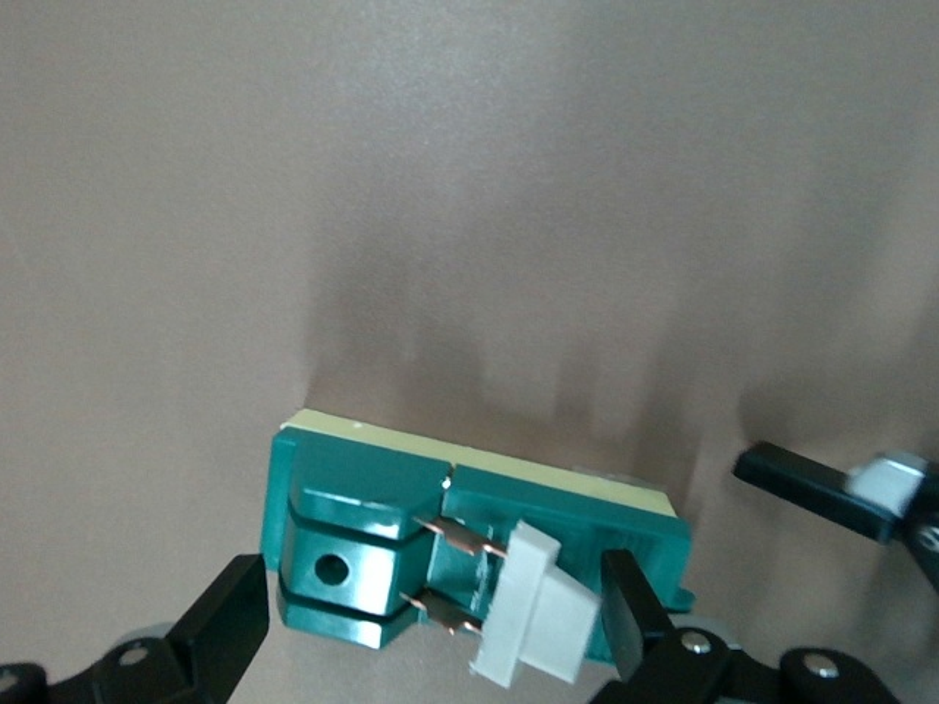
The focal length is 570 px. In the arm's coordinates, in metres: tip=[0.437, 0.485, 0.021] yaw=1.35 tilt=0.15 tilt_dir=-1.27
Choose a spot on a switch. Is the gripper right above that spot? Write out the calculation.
Switch: at (367, 515)
Spot straight below the gripper: (435, 560)
Gap right in the picture ≈ -0.013 m
Gap up in the picture ≈ 0.025 m
Picture right, in the arm's axes = (cos(yaw), sin(yaw)) = (cos(1.35), sin(1.35)) = (0.219, 0.976)
Picture up, in the arm's axes = (-sin(yaw), cos(yaw)) = (-0.976, 0.219)
Move = gap right × picture right + gap up × picture up = -0.013 × (0.219, 0.976) + 0.025 × (-0.976, 0.219) = (-0.027, -0.007) m
Target = tip + move = (0.437, 0.485) + (-0.027, -0.007) = (0.410, 0.478) m
Length of the move = √((-0.027)² + (-0.007)²) = 0.028 m
Lined up (within 0.02 m)? 0.028 ≥ 0.02, so no
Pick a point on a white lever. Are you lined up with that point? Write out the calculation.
White lever: at (536, 625)
Spot straight below the gripper: (435, 560)
Gap right in the picture ≈ 0.029 m
Gap up in the picture ≈ 0.001 m
Picture right, in the arm's axes = (cos(yaw), sin(yaw)) = (cos(1.35), sin(1.35)) = (0.219, 0.976)
Picture up, in the arm's axes = (-sin(yaw), cos(yaw)) = (-0.976, 0.219)
Move = gap right × picture right + gap up × picture up = 0.029 × (0.219, 0.976) + 0.001 × (-0.976, 0.219) = (0.005, 0.029) m
Target = tip + move = (0.437, 0.485) + (0.005, 0.029) = (0.442, 0.514) m
Length of the move = √(0.005² + 0.029²) = 0.029 m
Lined up (within 0.02 m)? 0.029 ≥ 0.02, so no
